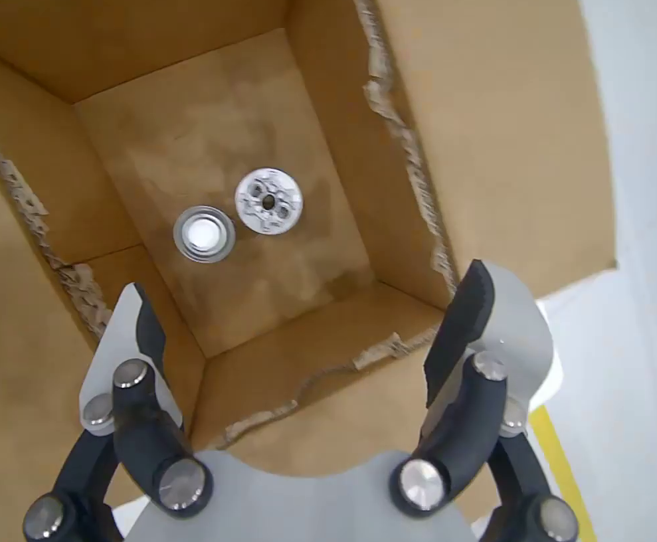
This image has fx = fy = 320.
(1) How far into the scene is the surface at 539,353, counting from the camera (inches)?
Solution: 3.3 in
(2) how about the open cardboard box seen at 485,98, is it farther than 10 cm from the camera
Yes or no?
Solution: yes
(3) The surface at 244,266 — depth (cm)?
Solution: 35.1 cm
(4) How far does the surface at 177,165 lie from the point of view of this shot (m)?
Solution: 0.315 m
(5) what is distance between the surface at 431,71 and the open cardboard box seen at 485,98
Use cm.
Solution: 4.1 cm
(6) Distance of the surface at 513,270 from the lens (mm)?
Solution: 241 mm
